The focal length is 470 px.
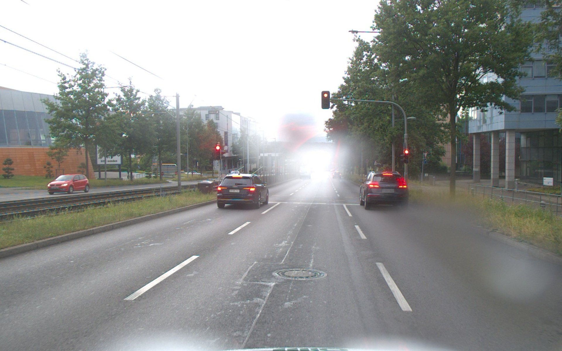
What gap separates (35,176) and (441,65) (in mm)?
58101

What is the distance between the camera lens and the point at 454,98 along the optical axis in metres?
21.3

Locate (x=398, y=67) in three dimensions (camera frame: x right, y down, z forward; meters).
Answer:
(5.92, -5.27, 24.70)

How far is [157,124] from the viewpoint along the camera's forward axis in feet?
241

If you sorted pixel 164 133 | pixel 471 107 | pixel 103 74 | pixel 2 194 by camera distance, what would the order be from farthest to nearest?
1. pixel 164 133
2. pixel 103 74
3. pixel 2 194
4. pixel 471 107

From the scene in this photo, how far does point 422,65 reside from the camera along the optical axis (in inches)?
778

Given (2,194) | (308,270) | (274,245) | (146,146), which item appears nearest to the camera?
(308,270)

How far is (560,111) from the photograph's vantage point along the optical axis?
328 inches

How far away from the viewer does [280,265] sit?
789cm

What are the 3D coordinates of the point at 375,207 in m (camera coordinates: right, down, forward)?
(4.14, 1.54, 21.67)

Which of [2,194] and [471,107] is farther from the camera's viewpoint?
[2,194]

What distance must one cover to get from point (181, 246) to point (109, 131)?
4456cm

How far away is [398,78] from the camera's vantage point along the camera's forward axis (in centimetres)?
2098

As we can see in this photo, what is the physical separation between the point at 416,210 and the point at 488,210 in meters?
5.68

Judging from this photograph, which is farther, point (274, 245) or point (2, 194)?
point (2, 194)

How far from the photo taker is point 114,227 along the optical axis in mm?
12161

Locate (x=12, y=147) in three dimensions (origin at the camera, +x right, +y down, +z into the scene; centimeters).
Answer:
(-3530, -312, 6114)

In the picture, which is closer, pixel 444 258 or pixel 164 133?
pixel 444 258

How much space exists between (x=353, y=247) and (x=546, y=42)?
5195 millimetres

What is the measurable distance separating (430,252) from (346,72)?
3109 cm

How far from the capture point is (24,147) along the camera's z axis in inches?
2454

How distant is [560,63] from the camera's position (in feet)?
27.3

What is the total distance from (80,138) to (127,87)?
9.59 meters
